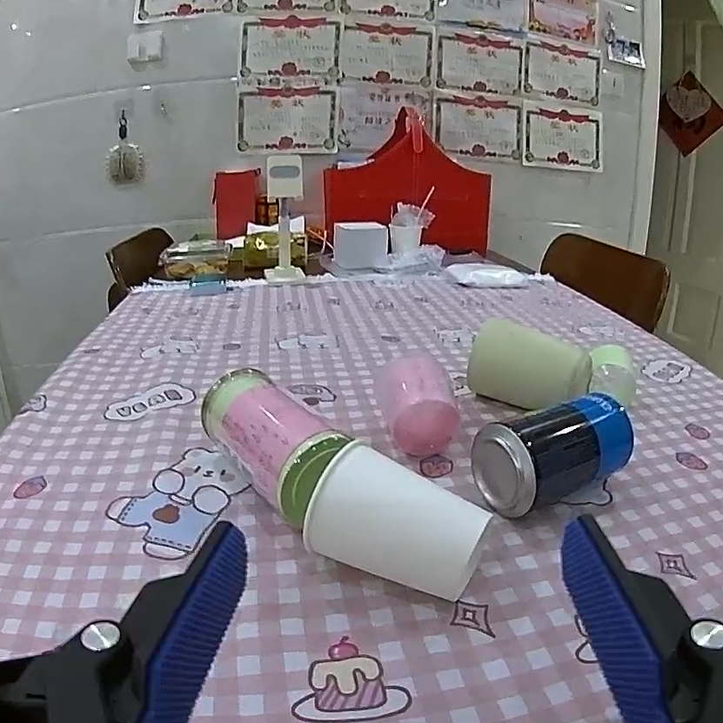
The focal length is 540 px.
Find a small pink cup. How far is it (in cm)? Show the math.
Pixel: (413, 384)
Edge pixels: (382, 415), (453, 396)
Size in the image = √((453 − 382)² + (415 − 396)²) = 73 px
Real size ≈ 5.7 cm
Depth = focal length × real size ÷ size in the image = 540 × 5.7 ÷ 73 = 42.2 cm
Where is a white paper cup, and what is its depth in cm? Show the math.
Pixel: (379, 518)
Edge pixels: (317, 489), (480, 557)
Size in the image = √((480 − 317)² + (557 − 489)²) = 177 px
Real size ≈ 9.2 cm
Depth = focal length × real size ÷ size in the image = 540 × 9.2 ÷ 177 = 28.1 cm
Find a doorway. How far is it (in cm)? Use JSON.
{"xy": [708, 228], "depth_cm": 215.0}
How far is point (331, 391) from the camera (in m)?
0.537
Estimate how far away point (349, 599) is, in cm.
28.4
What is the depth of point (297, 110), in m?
1.300
